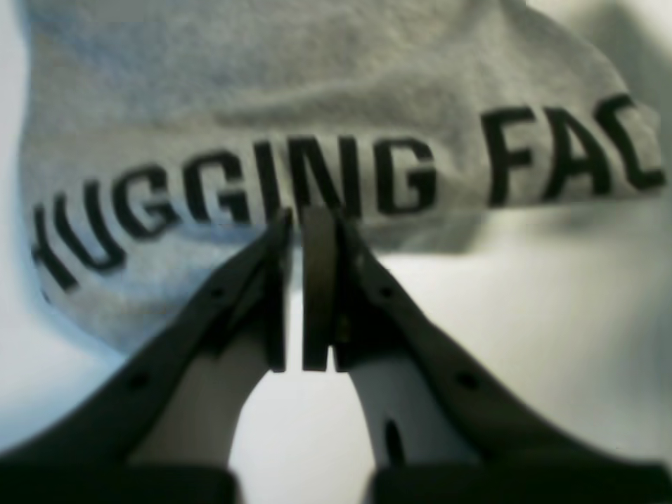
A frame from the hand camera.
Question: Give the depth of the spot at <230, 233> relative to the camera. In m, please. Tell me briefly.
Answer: In this image, the depth of the spot at <230, 233> is roughly 0.149 m.

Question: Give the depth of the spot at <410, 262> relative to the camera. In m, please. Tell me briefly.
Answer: In this image, the depth of the spot at <410, 262> is roughly 0.173 m.

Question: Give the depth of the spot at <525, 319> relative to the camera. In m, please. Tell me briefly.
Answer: In this image, the depth of the spot at <525, 319> is roughly 0.177 m.

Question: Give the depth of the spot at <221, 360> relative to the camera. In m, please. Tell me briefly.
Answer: In this image, the depth of the spot at <221, 360> is roughly 0.075 m.

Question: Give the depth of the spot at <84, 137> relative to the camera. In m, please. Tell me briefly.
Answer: In this image, the depth of the spot at <84, 137> is roughly 0.157 m.

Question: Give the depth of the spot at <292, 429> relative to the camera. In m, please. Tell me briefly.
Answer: In this image, the depth of the spot at <292, 429> is roughly 0.158 m.

